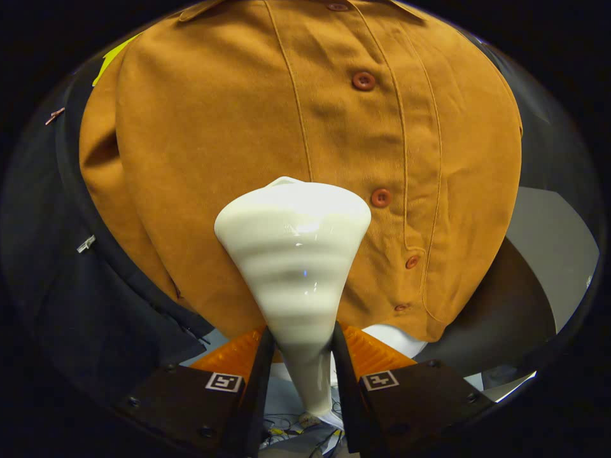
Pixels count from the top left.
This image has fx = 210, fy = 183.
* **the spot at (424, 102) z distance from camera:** 3.8in
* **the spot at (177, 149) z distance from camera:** 3.9in
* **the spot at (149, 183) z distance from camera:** 4.1in
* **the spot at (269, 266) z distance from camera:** 4.8in
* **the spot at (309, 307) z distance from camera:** 4.7in
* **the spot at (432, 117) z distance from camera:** 4.1in
